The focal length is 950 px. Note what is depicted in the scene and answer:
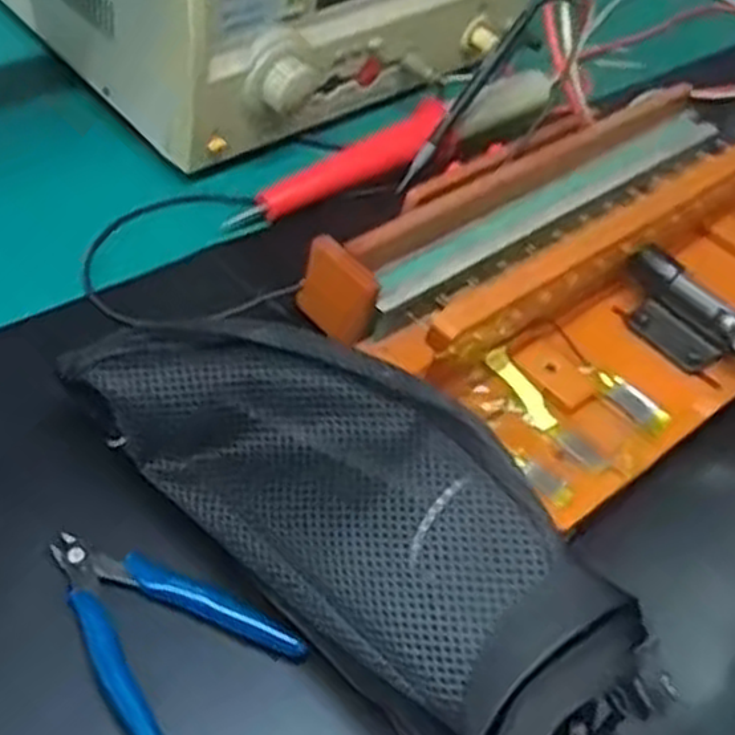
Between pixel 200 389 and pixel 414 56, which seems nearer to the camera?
pixel 200 389

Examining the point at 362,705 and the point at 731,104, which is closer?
the point at 362,705

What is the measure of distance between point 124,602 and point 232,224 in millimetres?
262

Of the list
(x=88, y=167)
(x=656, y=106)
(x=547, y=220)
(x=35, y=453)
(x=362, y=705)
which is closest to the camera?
(x=362, y=705)

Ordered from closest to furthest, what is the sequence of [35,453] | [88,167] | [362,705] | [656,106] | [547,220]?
[362,705]
[35,453]
[547,220]
[656,106]
[88,167]

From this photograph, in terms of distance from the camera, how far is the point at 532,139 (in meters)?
0.61

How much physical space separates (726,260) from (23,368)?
42.9cm

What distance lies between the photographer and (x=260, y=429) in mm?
443

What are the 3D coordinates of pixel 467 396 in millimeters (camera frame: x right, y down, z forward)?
(52, 15, 514)

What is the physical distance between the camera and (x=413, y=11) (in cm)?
67.1

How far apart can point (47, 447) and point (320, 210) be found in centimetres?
25.9

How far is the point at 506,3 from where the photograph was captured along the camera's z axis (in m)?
0.72

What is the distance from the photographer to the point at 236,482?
1.464 feet

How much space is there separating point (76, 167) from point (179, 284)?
26.6cm

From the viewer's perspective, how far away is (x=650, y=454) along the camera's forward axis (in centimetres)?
51.1

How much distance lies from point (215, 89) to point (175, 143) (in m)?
0.04

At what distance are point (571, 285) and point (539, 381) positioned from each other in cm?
5.6

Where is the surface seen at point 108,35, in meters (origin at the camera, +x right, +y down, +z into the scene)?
(-0.167, -0.212, 0.596)

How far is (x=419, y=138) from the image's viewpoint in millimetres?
651

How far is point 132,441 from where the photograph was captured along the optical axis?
1.502 ft

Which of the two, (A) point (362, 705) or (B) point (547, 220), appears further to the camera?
(B) point (547, 220)

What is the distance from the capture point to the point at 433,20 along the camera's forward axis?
690 millimetres

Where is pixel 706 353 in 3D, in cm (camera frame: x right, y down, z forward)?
(18.9, -0.8, 55.4)
